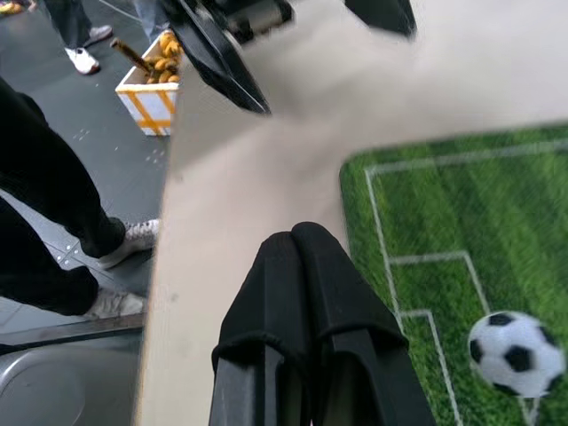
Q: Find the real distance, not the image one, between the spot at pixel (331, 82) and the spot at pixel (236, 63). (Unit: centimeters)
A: approximately 8 cm
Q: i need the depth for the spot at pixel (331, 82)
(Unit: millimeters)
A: approximately 204 mm
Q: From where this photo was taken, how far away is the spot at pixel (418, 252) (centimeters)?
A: approximately 13 cm
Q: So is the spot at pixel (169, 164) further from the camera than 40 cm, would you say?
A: no
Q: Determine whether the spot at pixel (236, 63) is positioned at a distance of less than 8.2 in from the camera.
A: yes
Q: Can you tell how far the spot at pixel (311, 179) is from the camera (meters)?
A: approximately 0.16 m
